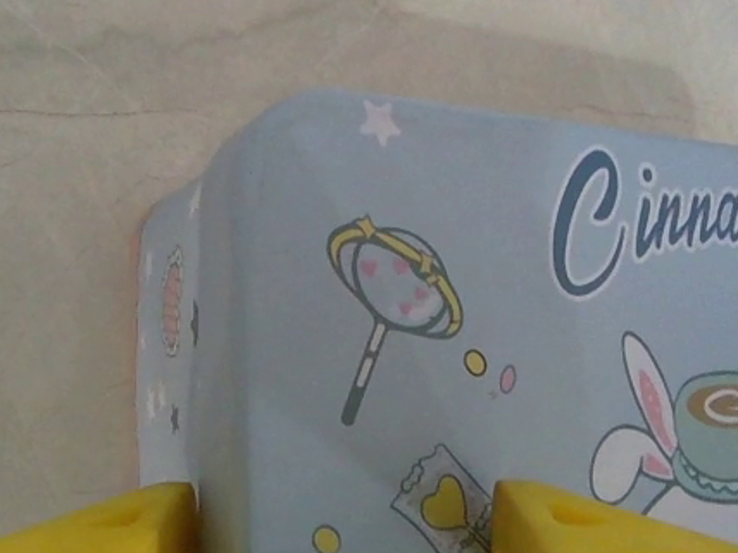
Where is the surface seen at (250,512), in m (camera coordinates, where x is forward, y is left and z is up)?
(0.079, 0.014, -0.028)

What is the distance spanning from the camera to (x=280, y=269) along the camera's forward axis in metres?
0.08

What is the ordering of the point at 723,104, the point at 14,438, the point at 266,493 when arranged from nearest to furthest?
the point at 266,493 → the point at 14,438 → the point at 723,104

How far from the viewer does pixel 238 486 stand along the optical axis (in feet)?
0.26

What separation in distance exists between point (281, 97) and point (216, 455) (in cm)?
10.1

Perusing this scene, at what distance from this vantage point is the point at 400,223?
0.09m

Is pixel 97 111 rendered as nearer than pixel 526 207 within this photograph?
No

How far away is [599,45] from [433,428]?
0.17m

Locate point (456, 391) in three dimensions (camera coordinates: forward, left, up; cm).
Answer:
(9.3, -1.2, -1.6)

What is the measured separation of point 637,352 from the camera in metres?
0.11

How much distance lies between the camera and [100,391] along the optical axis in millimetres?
137

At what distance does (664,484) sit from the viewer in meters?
0.11

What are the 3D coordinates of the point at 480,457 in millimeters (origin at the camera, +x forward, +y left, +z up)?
(94, -15, -25)

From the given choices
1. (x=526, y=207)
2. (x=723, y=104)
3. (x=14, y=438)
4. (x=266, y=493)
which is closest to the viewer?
(x=266, y=493)

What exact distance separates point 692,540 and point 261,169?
0.209 ft

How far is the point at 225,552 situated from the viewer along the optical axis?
0.271 feet

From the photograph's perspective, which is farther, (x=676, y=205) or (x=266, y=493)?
(x=676, y=205)

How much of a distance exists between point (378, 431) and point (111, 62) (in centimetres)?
10.3

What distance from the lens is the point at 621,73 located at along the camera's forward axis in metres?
0.22

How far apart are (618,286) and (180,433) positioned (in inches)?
2.83

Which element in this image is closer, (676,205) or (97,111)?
(676,205)

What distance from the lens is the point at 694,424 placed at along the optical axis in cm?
11.7

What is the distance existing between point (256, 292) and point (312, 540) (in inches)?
1.21
